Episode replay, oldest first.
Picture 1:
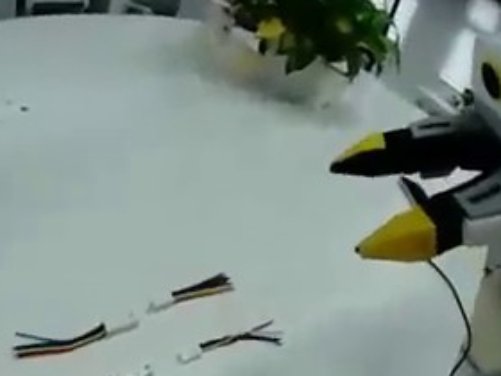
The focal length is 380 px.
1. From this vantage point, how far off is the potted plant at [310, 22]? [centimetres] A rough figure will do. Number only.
72
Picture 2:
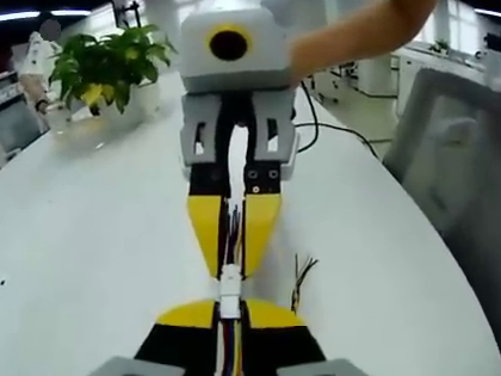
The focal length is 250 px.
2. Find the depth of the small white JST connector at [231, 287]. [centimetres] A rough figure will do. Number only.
12
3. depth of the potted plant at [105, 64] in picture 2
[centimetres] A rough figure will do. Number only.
51
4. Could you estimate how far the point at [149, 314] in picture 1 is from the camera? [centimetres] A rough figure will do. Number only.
26
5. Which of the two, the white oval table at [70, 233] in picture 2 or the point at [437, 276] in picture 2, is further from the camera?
white oval table at [70, 233] in picture 2
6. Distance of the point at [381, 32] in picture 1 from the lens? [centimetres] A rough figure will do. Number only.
73
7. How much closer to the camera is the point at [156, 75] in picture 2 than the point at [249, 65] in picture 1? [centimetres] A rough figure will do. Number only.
14
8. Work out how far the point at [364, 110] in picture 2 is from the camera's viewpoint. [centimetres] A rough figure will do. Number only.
299
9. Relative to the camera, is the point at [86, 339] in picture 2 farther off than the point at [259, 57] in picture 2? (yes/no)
yes
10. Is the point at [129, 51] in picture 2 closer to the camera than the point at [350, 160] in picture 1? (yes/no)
no
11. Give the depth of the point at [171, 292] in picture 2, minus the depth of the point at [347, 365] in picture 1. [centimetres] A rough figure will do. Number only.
-8
